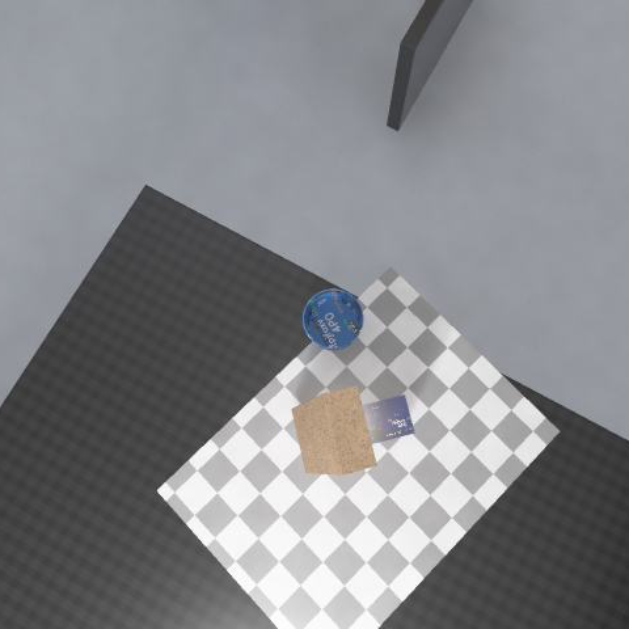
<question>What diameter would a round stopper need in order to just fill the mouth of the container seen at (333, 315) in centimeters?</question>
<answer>9.7cm</answer>
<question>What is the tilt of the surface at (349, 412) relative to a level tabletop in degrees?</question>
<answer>16°</answer>
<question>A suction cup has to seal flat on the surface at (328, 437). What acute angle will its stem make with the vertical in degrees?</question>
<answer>72°</answer>
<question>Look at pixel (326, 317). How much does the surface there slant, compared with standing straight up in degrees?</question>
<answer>90°</answer>
